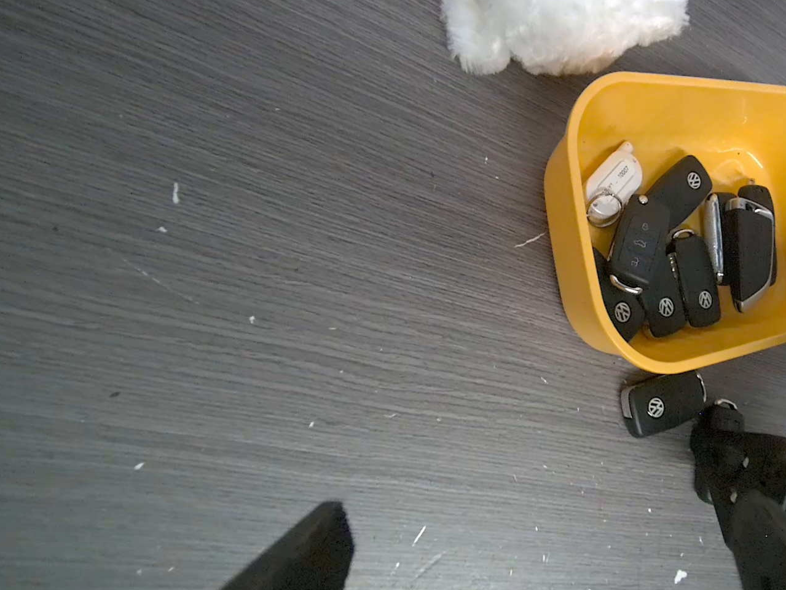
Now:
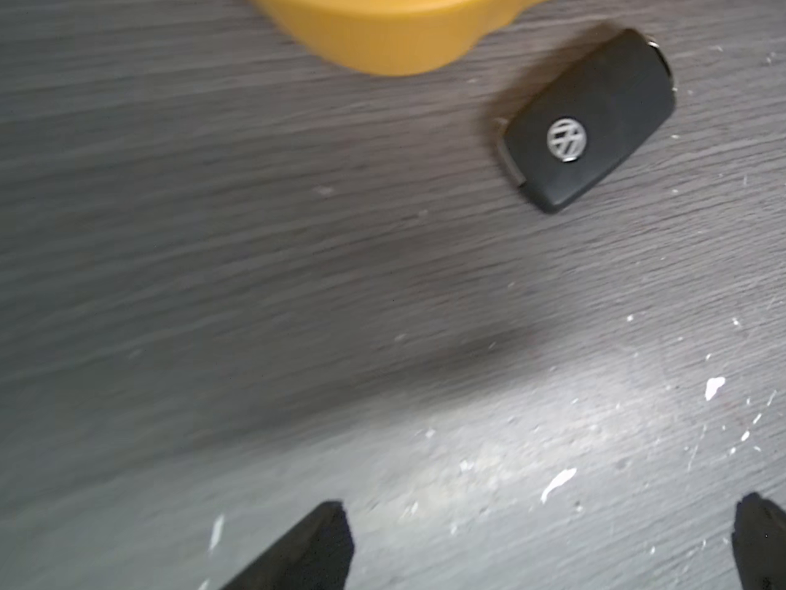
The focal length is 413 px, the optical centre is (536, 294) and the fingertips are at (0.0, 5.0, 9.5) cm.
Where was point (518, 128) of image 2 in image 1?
[637, 392]
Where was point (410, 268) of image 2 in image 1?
[561, 433]
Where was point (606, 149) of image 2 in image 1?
[669, 419]
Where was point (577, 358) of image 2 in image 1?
[618, 520]
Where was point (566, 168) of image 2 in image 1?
[650, 419]
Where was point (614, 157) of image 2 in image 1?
[671, 423]
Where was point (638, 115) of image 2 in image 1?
[687, 410]
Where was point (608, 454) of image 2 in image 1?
out of view
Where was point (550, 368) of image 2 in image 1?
[603, 520]
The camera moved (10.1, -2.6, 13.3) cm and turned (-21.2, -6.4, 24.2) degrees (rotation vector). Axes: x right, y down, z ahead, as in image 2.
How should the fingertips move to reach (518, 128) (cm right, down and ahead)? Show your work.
Same point in image 1: (637, 392)
Lens distortion: small
Without the rotation = (637, 392) rotated by (21.2, 6.4, -24.2) degrees = (687, 180)
Parallax in x = 687 - 518 = 169 px
Pixels from centre = 687 - 536 = 151 px
Depth = (focal length * move right - pixels from centre * move ahead) / parallax = (413 * 10.1 - 151 * 13.3) / 169 = (4171.3 - 2008.3) / 169 = 2163 / 169 = 12.8 cm
Right of the camera ~ -0.6 cm
Down from the camera ~ -4.8 cm
Offset = (right, down, depth) - fingertips = (-0.6, -4.8, 12.8) - (0.0, 5.0, 9.5) = (-0.6, -9.8, 3.3) cm
Would closing now pinch that exact spot? no
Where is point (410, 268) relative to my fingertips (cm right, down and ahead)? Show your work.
Same point in image 1: (561, 433)
Lens distortion: small
Without the rotation = (561, 433) rotated by (21.2, 6.4, -24.2) degrees = (627, 249)
Parallax in x = 627 - 410 = 217 px
Pixels from centre = 627 - 536 = 91 px
Depth = (focal length * move right - pixels from centre * move ahead) / parallax = (413 * 10.1 - 91 * 13.3) / 217 = (4171.3 - 1210.3) / 217 = 2961 / 217 = 13.6 cm
Right of the camera = (x - centre x) * depth / focal length = (410 - 536) * 13.6 / 413 = -4.1 cm
Down from the camera = (y - centre y) * depth / focal length = (268 - 294) * 13.6 / 413 = -0.9 cm
Offset = (right, down, depth) - fingertips = (-4.1, -0.9, 13.6) - (0.0, 5.0, 9.5) = (-4.1, -5.9, 4.1) cm
Would closing now pinch that exact spot? no
